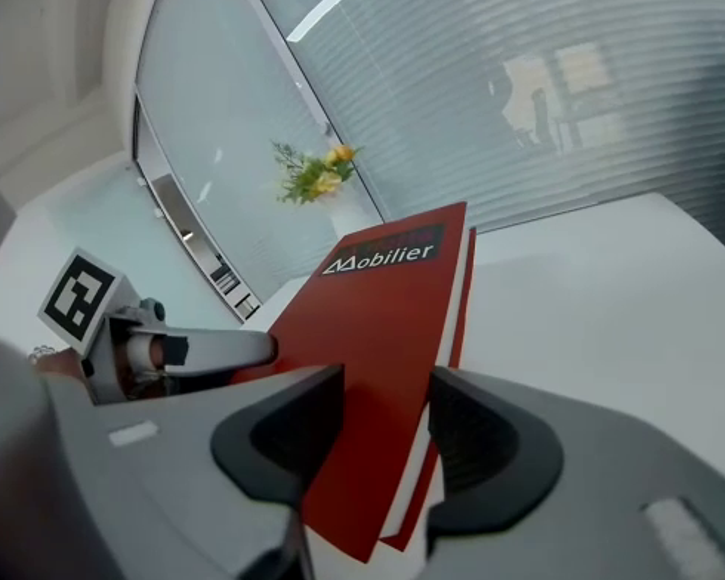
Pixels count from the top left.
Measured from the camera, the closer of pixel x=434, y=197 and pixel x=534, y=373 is pixel x=534, y=373.
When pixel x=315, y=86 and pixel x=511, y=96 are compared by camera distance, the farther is pixel x=315, y=86.
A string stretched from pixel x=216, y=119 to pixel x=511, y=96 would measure 90.9 cm.
